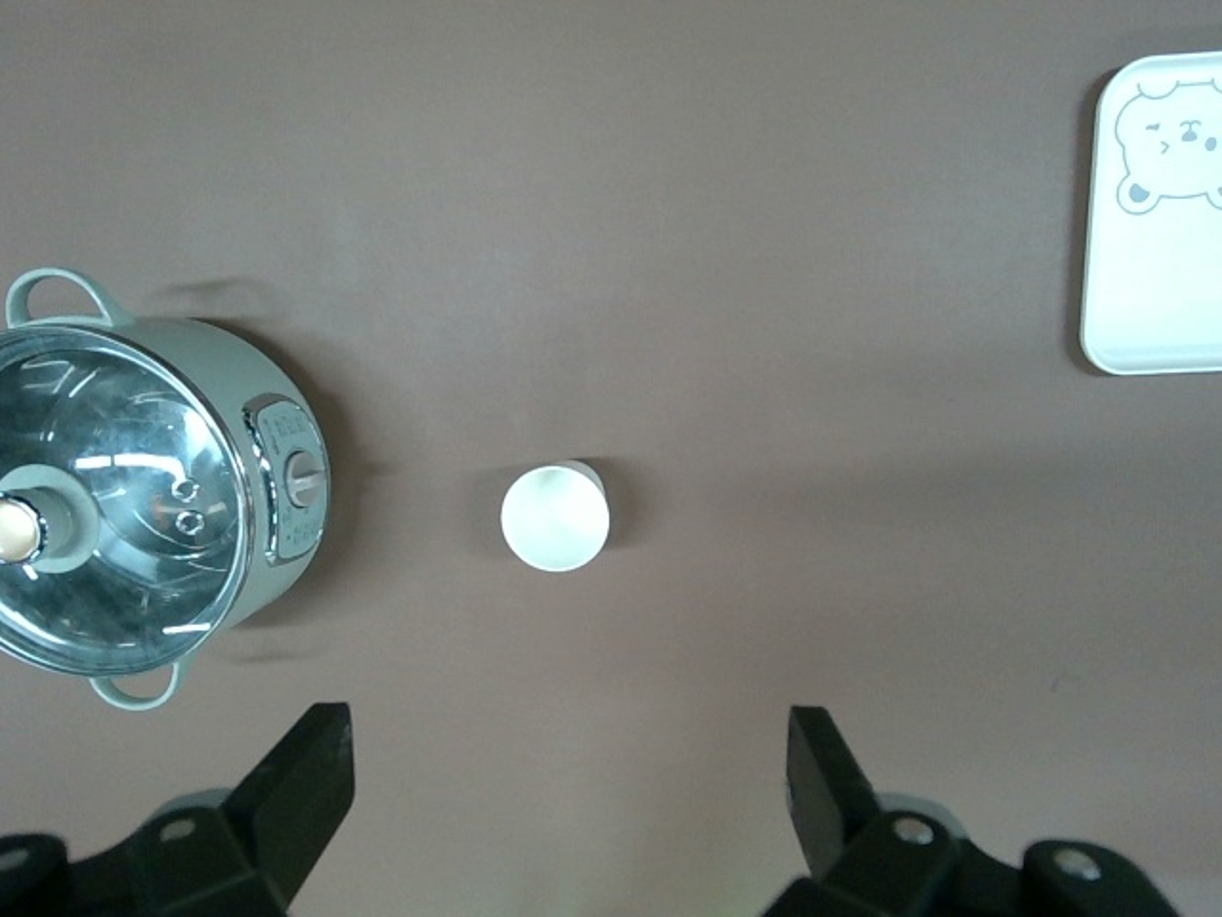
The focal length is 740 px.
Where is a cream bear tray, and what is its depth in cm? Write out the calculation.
Position in the image: (1152, 297)
Edge pixels: (1152, 58), (1152, 371)
Apparent size = 371 − 58 = 313 px
Physical size ≈ 22.1 cm
Depth = focal length × physical size / apparent size = 740 × 22.1 / 313 = 52.2 cm
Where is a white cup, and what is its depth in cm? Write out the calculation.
Position in the image: (554, 511)
Edge pixels: (503, 515), (608, 515)
Apparent size = 608 − 503 = 105 px
Physical size ≈ 7.5 cm
Depth = focal length × physical size / apparent size = 740 × 7.5 / 105 = 52.9 cm
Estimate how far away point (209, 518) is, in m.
0.507
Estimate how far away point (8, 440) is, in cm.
54.4
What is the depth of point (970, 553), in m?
0.596
